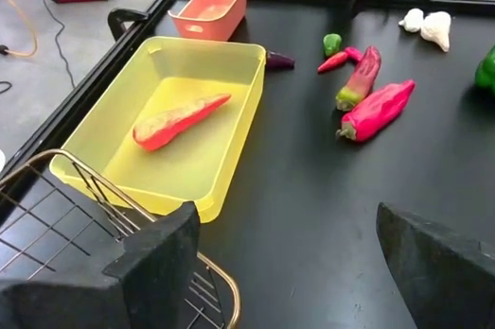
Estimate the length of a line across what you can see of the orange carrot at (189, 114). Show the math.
Physical span ~ 14.3 cm
Edges: (136, 141), (230, 94)
Span in the image = sqrt((230 - 136)**2 + (141 - 94)**2) = 105 px
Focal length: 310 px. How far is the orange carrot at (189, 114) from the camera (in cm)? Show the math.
Distance from the camera = focal length * physical span / span in the image = 310 * 14.3 / 105 = 42.2 cm
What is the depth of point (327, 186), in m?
0.365
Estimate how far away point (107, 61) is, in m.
0.512
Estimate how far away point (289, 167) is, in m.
0.384
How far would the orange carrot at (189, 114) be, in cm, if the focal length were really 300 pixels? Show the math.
Distance from the camera = focal length * physical span / span in the image = 300 * 14.3 / 105 = 40.9 cm
